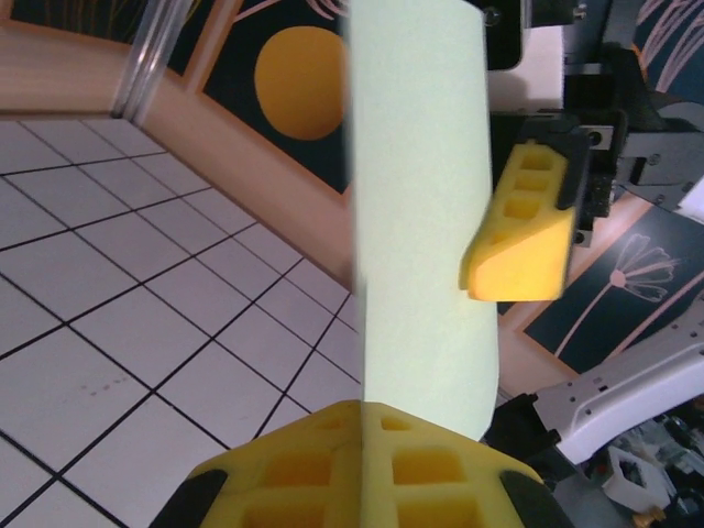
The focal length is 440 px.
| farthest of the surface at (35, 275) and the surface at (646, 289) | The surface at (646, 289). |
| dist the surface at (319, 65) to the surface at (329, 182) | 18.8 cm. |
| closer to viewer the surface at (85, 72) vs the surface at (417, 66) | The surface at (417, 66). |
| greater camera distance (the surface at (329, 182), the surface at (200, 248)) | The surface at (329, 182). |
| the surface at (319, 65) depth from viewpoint | 70.6 cm. |
